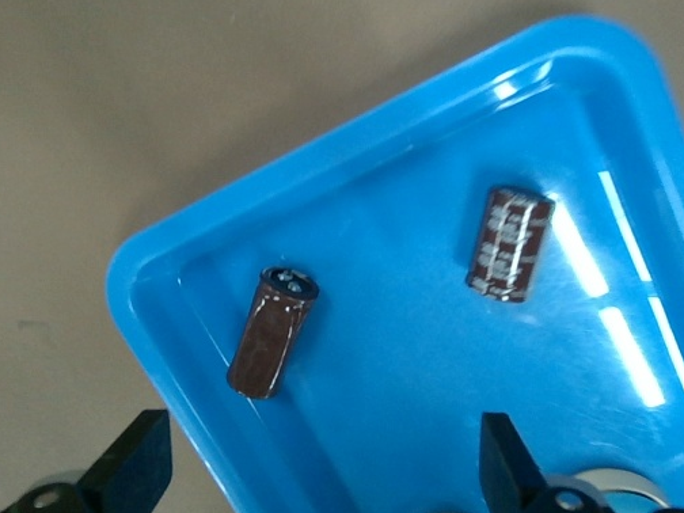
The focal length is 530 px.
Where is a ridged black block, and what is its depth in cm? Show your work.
Position in the image: (509, 243)
Edges: (496, 299), (524, 189)
Size in the image = √((524 - 496)² + (299 - 189)²) = 114 px
Physical size ≈ 4.8 cm
Depth = focal length · physical size / size in the image = 530 · 4.8 / 114 = 22.3 cm
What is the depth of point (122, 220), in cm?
27.6
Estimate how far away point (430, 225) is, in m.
0.250
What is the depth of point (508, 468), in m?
0.120
